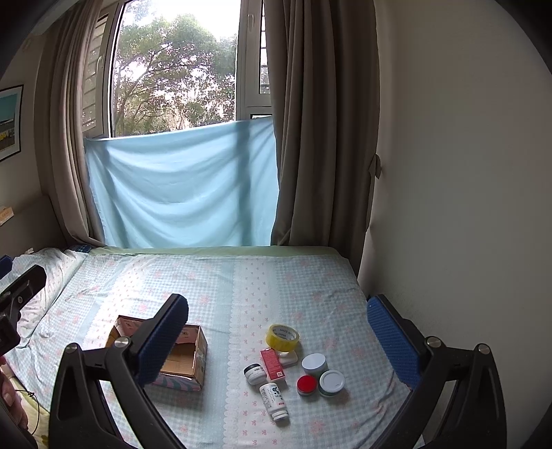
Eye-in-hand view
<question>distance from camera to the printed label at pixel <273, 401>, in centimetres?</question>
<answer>41.1 centimetres.</answer>
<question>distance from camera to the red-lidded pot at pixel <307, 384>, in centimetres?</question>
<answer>45.5 centimetres.</answer>
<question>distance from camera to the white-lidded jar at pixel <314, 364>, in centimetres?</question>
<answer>49.2 centimetres.</answer>
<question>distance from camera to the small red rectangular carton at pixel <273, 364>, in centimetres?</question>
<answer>51.5 centimetres.</answer>
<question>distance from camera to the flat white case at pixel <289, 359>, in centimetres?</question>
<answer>54.8 centimetres.</answer>
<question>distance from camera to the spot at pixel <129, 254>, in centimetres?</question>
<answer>96.8 centimetres.</answer>
